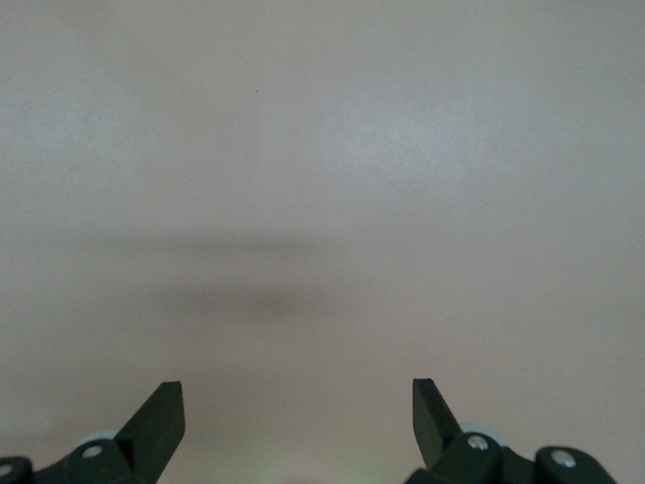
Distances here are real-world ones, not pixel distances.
(1) Next, the distance between the spot at [542, 265] and the spot at [398, 168].
Solution: 0.267 m
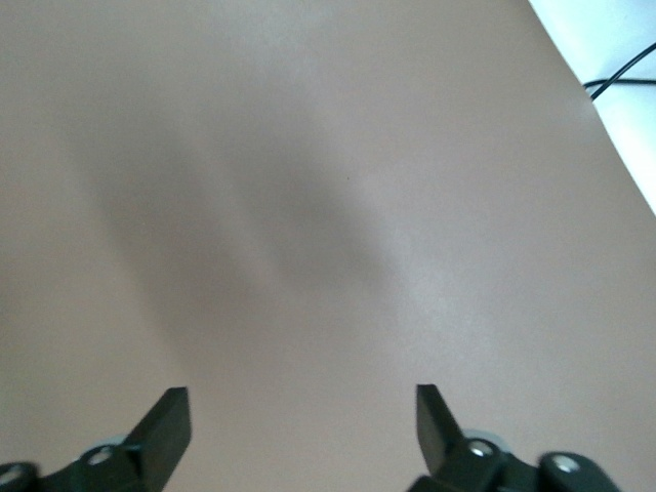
(2) Next, the distance between the spot at [304, 425] and the spot at [500, 362].
Solution: 0.202 m
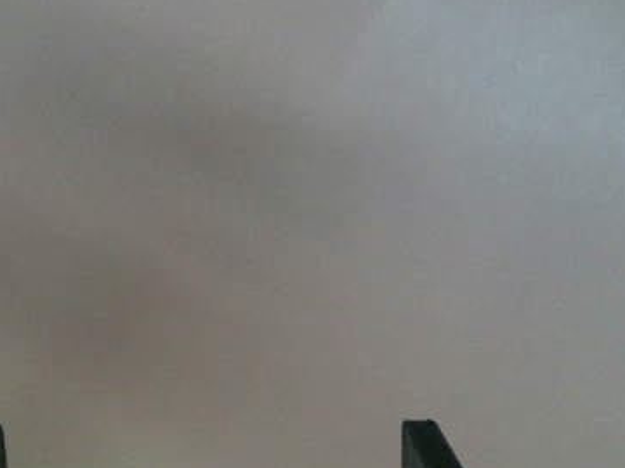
(3) Next, the distance between the spot at [421, 330] and the spot at [309, 259].
Solution: 0.118 m
